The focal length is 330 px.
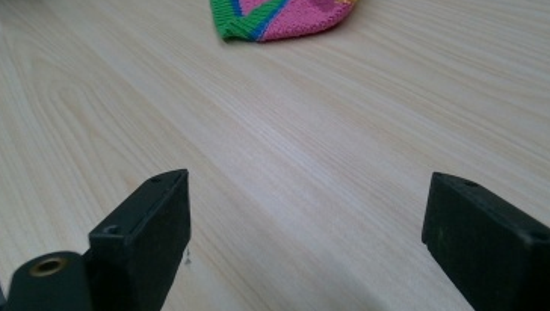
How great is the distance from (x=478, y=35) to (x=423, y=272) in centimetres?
17.7

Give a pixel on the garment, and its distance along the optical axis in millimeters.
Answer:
(287, 8), 244 millimeters

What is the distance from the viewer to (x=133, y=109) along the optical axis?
0.207 meters

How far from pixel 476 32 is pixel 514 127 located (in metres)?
0.089

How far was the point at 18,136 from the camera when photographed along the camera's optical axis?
201 mm

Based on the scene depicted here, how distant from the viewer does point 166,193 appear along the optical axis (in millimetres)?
81

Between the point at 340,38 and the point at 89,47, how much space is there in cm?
19.2

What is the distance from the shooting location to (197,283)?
0.136 metres

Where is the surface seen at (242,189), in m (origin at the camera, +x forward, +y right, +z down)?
(0.163, -0.016, 0.017)

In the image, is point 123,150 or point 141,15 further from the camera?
point 141,15

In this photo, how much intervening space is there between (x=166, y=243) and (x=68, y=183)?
12.8 centimetres

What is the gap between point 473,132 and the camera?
0.173 meters

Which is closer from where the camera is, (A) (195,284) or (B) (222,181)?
(A) (195,284)

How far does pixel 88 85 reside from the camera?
0.227 meters

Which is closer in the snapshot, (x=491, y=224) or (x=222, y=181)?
(x=491, y=224)

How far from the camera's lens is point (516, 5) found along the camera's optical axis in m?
0.242

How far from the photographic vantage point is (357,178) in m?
0.161

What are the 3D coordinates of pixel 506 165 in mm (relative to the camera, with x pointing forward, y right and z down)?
(159, 113, 5)
